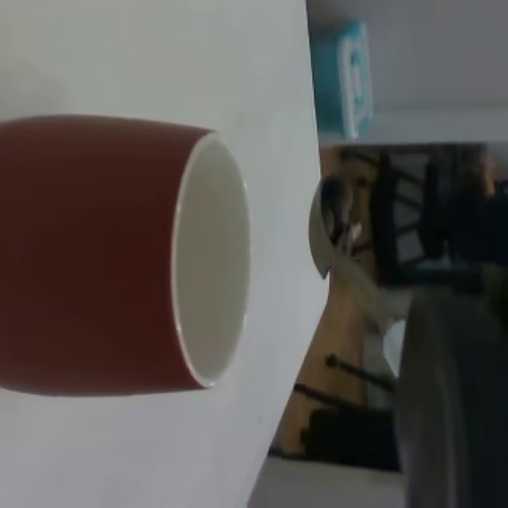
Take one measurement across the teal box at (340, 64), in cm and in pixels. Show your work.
Physical size: about 18.8 cm
Opposite edges: (337, 21), (346, 140)
Size in the image = sqrt((346 - 337)^2 + (140 - 21)^2) = 119 px
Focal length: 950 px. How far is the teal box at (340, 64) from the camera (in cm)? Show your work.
Depth = focal length * physical size / size in the image = 950 * 18.8 / 119 = 150.1 cm
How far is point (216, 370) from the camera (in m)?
0.298
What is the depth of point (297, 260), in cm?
75.5
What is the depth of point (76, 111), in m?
0.401
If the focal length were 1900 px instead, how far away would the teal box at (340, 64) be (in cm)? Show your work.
Depth = focal length * physical size / size in the image = 1900 * 18.8 / 119 = 300.2 cm
